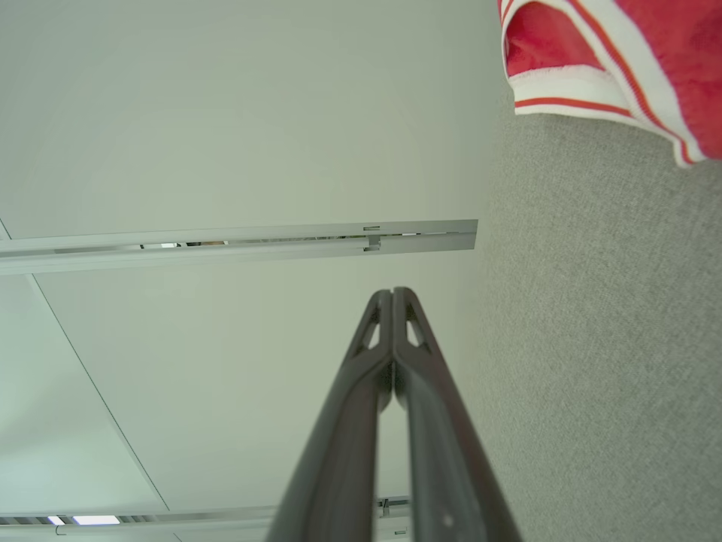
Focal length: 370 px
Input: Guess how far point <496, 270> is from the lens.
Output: That's 14.8 inches.
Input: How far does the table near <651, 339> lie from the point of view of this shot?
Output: 6.5 inches or so.
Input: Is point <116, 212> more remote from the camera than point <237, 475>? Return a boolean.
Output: False
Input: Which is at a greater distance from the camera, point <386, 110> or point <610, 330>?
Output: Point <386, 110>.
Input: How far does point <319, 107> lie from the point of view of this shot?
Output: 26.8 inches or so.
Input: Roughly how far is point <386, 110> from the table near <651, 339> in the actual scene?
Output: It's about 24.4 inches.
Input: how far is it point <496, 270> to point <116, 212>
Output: Just about 30.2 inches.
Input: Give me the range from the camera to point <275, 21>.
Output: About 24.0 inches.
